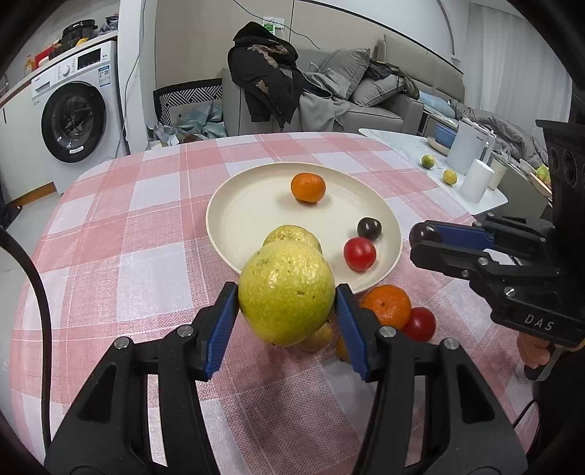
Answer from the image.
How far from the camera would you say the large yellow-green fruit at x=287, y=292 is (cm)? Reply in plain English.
In camera coordinates, the large yellow-green fruit at x=287, y=292 has a depth of 9.2 centimetres.

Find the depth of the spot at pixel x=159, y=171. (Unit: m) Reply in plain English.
From the viewpoint of this photo, the spot at pixel x=159, y=171 is 0.299 metres away.

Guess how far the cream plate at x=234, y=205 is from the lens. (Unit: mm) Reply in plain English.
From where the picture was taken, the cream plate at x=234, y=205 is about 240 millimetres away.

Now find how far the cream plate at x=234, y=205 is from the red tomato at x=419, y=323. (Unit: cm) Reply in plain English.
Straight-line distance, the red tomato at x=419, y=323 to the cream plate at x=234, y=205: 21.1 centimetres.

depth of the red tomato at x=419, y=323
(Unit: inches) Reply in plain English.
The camera is separated from the red tomato at x=419, y=323 by 5.3 inches.

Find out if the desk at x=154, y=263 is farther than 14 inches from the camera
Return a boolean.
false

